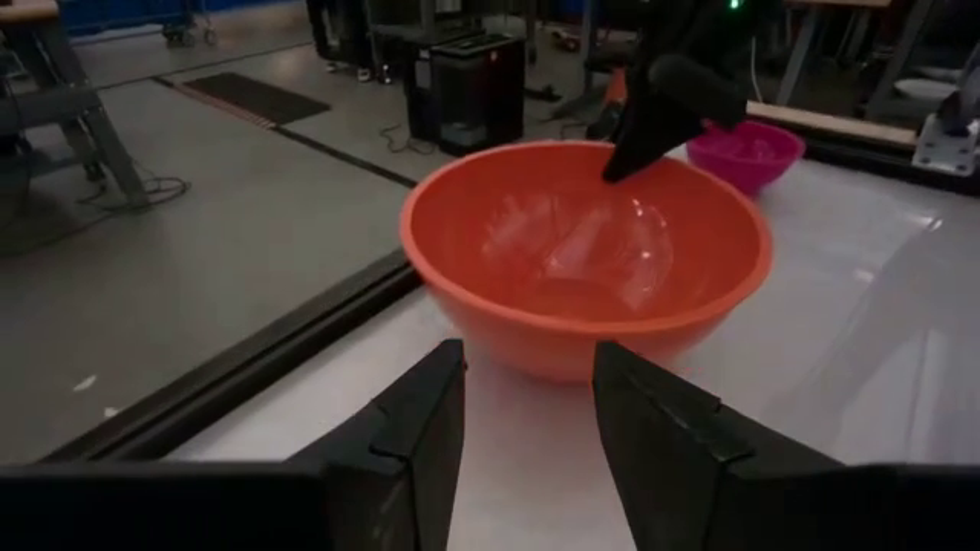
What lateral correction lines the TCP up with the orange bowl at (590, 251)? Give it in millimeters. Return JSON. Use signs: + is left.
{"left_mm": -65}
From where this photo was taken, how far away is the orange bowl at (590, 251)? Give it in millimeters. Return JSON.
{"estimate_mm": 389}
